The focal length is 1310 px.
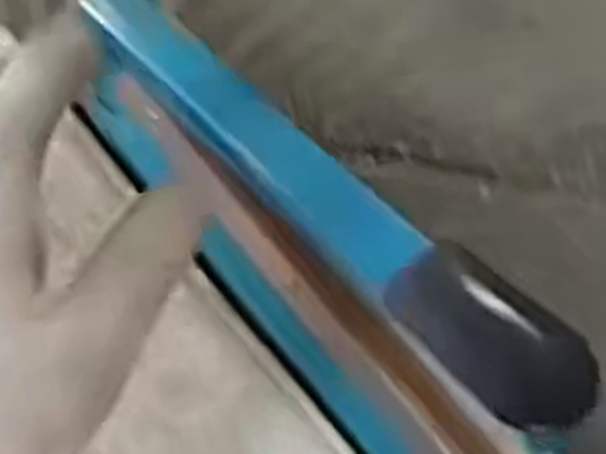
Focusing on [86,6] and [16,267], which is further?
[86,6]

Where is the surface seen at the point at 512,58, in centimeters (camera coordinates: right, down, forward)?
(12.5, -10.1, 78.2)

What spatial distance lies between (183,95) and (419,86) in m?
0.208

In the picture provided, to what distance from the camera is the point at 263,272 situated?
0.667 m

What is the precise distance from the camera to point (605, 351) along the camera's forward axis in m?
0.718

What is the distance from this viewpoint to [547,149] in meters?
0.764

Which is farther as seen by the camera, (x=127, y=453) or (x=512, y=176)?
(x=512, y=176)

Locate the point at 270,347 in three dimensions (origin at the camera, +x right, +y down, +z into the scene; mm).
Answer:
(-16, 61, 665)

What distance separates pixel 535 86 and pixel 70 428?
0.474m

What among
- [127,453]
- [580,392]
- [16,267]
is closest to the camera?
[16,267]

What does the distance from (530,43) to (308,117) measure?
140mm

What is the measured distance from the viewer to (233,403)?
0.650m

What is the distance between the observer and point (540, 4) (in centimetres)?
79.3

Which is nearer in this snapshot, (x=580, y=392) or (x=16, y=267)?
(x=16, y=267)

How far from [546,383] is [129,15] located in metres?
0.310

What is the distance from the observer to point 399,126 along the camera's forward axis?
2.532 feet

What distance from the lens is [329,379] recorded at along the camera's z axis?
655mm

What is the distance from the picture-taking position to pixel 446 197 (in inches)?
29.91

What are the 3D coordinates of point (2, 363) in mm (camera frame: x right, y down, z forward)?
(-83, 38, 361)

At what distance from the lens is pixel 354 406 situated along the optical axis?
65.0cm

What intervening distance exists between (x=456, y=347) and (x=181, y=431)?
198 mm

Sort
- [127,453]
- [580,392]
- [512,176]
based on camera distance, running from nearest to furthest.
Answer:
1. [580,392]
2. [127,453]
3. [512,176]

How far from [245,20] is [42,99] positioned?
414 millimetres
